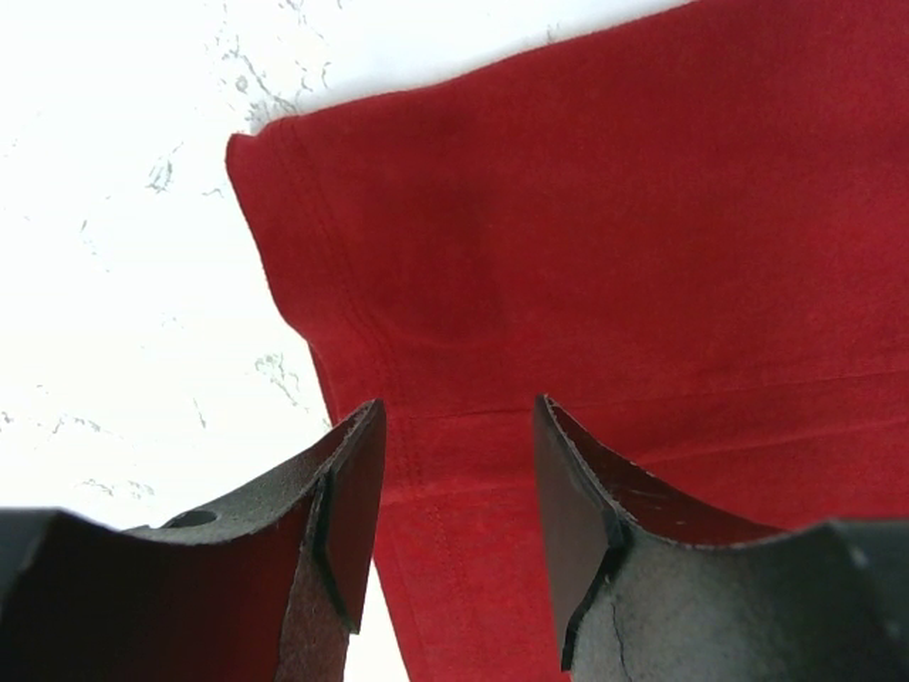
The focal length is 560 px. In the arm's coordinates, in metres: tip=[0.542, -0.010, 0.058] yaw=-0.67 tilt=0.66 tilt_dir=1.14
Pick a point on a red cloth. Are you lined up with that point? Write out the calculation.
Red cloth: at (639, 220)
Going straight down, the gripper lands at: (478, 371)
Offset right in the picture ≈ 0.048 m
Offset up in the picture ≈ 0.049 m
Picture right, in the arm's axes = (cos(yaw), sin(yaw)) = (cos(-0.67), sin(-0.67)) = (0.784, -0.621)
Picture up, in the arm's axes = (-sin(yaw), cos(yaw)) = (0.621, 0.784)
Move = offset right × picture right + offset up × picture up = 0.048 × (0.784, -0.621) + 0.049 × (0.621, 0.784) = (0.068, 0.009) m
Goal = tip + move = (0.542, -0.010) + (0.068, 0.009) = (0.610, -0.001) m
Distance to move = √(0.068² + 0.009²) = 0.069 m
Lined up (within 0.02 m)? 0.069 ≥ 0.02, so no
